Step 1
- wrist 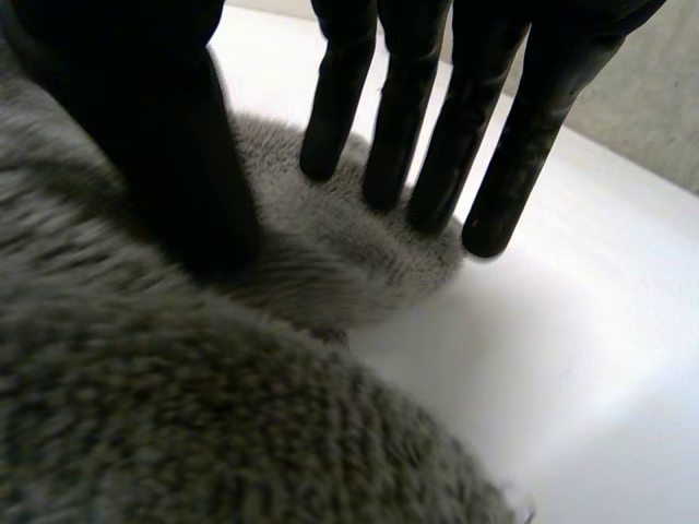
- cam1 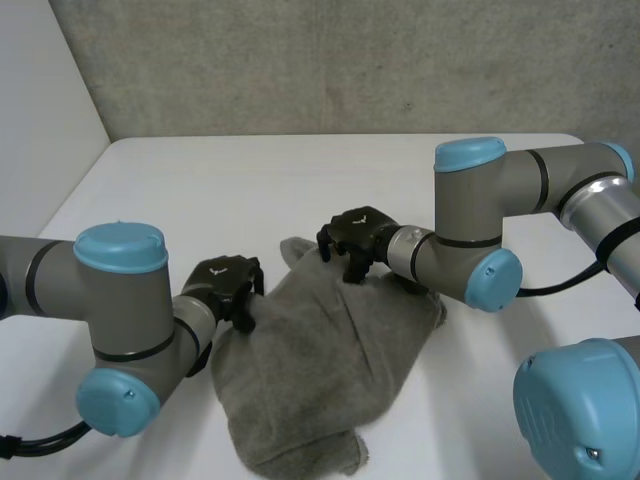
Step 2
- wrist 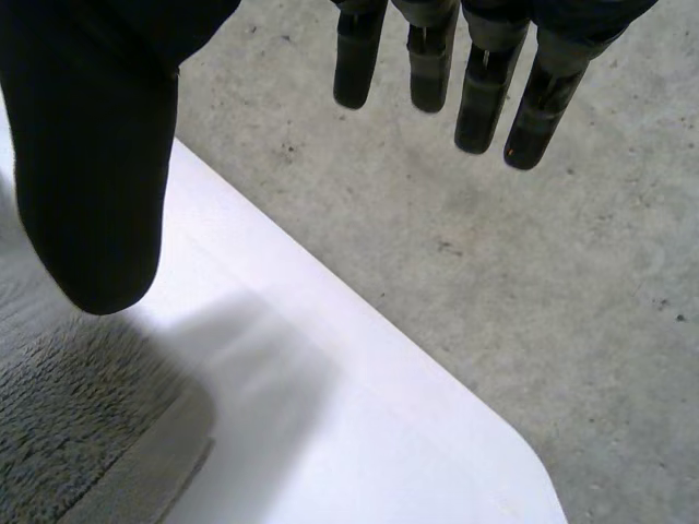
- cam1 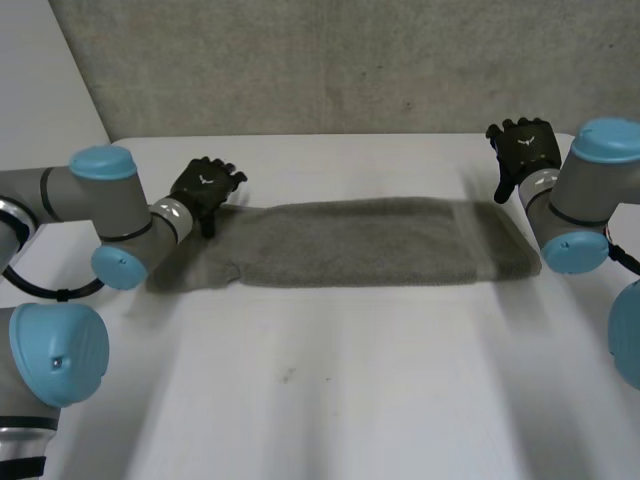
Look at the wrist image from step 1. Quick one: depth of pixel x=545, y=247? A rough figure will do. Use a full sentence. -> The estimated depth of pixel x=545, y=247 from the camera is 10 inches.
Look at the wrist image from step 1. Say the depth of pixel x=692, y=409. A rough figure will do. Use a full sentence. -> Pixel x=692, y=409 appears at a camera distance of 7 inches.
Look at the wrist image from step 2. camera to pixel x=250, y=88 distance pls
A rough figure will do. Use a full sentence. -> Pixel x=250, y=88 appears at a camera distance of 19 inches.
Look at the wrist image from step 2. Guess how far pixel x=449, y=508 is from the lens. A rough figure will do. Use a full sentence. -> Looking through the camera, pixel x=449, y=508 is about 11 inches away.
